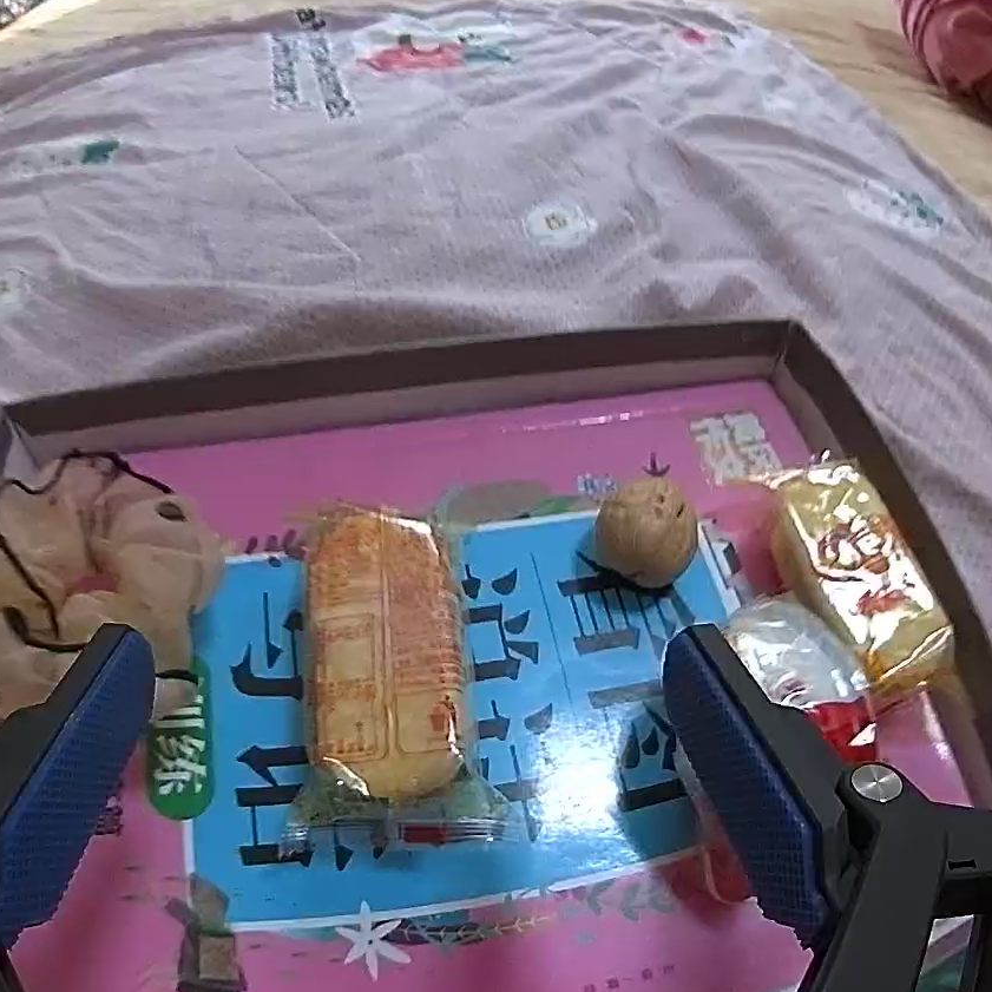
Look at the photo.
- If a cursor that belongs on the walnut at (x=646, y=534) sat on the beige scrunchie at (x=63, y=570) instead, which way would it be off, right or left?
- left
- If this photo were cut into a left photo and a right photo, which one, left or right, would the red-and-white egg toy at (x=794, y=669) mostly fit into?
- right
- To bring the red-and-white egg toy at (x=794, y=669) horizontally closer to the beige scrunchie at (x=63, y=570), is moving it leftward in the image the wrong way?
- no
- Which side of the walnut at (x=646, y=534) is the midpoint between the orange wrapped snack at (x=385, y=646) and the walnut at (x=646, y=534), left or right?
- left
